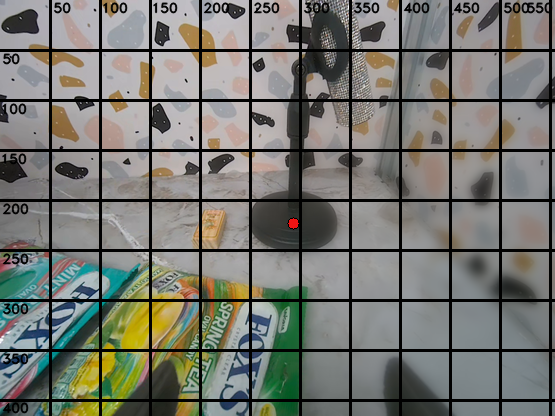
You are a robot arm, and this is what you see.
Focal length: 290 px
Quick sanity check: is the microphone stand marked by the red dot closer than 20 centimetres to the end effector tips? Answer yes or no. no
